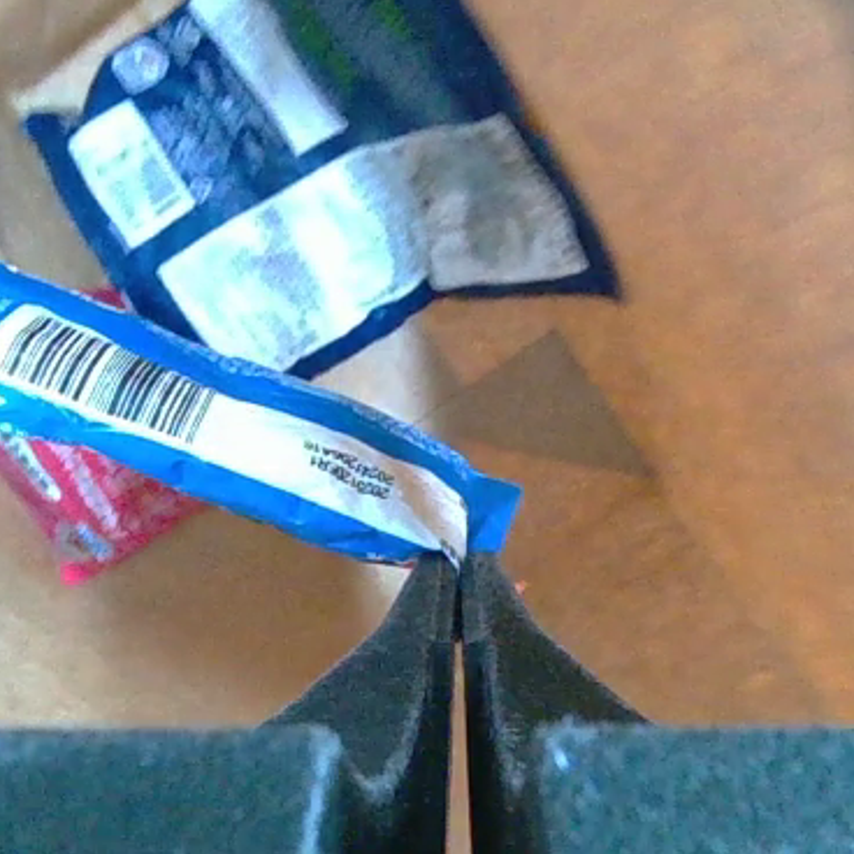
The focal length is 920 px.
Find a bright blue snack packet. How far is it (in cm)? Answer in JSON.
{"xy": [103, 379], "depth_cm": 13.3}
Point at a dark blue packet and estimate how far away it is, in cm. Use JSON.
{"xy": [309, 133], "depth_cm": 32.9}
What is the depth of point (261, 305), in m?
0.345
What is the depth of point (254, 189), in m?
0.334
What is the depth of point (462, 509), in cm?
14.5
